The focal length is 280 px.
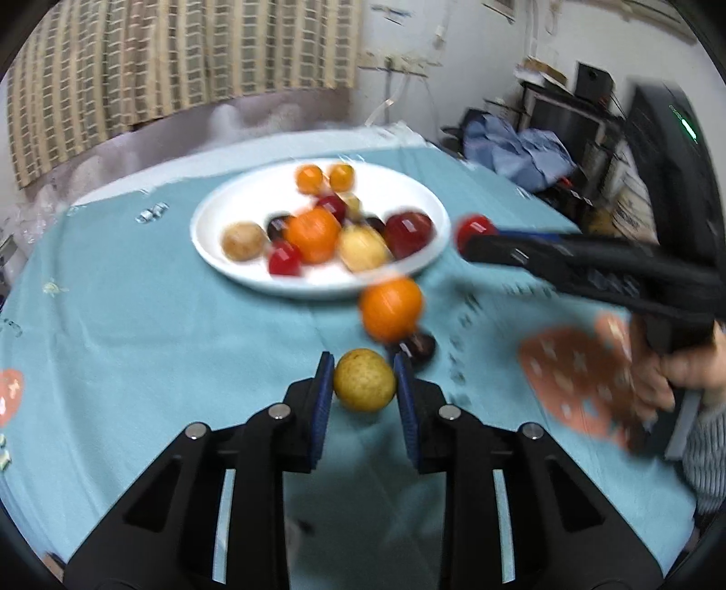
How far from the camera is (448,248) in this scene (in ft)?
0.89

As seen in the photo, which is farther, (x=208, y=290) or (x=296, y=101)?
(x=296, y=101)

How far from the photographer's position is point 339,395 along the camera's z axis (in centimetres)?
10.7

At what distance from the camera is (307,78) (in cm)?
71.4

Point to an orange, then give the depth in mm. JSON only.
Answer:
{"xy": [391, 309], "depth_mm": 167}

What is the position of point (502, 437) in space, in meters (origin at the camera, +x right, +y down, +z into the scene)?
(0.042, 0.045, 0.067)

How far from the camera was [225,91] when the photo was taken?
70.4 centimetres

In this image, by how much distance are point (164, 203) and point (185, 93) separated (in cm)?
61.7

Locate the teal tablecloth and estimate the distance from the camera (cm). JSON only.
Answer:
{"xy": [135, 362], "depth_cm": 15.0}

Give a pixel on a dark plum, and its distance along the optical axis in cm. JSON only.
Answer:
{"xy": [417, 345], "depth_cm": 15.9}

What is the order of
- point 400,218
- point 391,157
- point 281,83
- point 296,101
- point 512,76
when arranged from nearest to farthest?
point 400,218 → point 391,157 → point 281,83 → point 296,101 → point 512,76

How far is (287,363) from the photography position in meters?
0.17

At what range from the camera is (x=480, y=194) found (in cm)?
34.4

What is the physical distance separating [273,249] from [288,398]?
13.6cm

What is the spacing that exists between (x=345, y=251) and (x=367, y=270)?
22mm

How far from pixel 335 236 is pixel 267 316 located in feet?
0.27

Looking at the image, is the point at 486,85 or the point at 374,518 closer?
the point at 374,518

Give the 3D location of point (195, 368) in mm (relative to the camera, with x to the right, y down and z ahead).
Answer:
(-112, 54, 158)

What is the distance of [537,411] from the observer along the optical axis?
14.5cm

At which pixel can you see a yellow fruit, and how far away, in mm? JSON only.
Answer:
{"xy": [365, 381], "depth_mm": 104}

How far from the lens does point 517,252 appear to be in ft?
0.40

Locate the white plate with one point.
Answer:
(250, 272)
